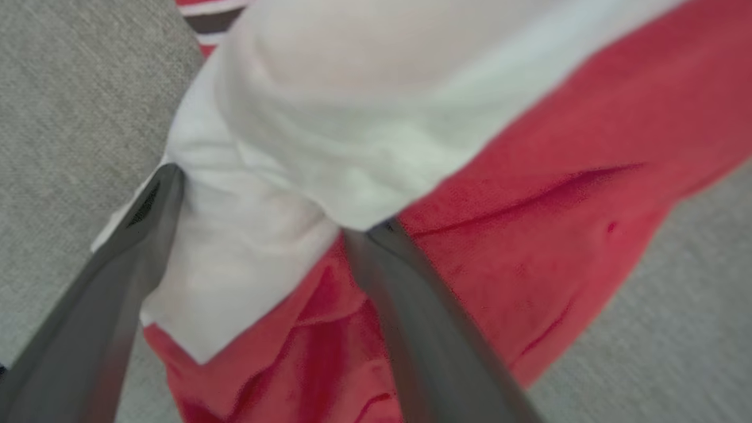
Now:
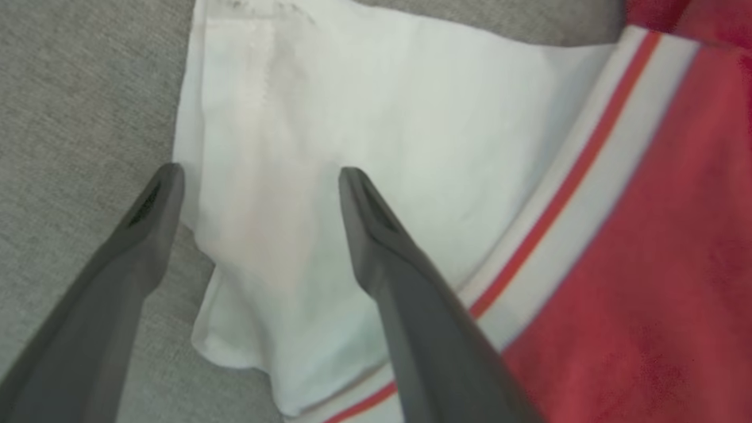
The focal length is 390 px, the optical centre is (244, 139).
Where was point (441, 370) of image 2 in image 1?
on the gripper
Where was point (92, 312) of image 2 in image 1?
on the gripper
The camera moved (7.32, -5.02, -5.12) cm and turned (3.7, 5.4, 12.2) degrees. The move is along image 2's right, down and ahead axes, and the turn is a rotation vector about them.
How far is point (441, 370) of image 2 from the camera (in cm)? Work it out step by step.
Match in image 1: it moves with the camera, so can't triangulate
Depth ≈ 5.8 cm
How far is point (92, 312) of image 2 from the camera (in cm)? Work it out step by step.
Match in image 1: it moves with the camera, so can't triangulate
Depth ≈ 6.6 cm
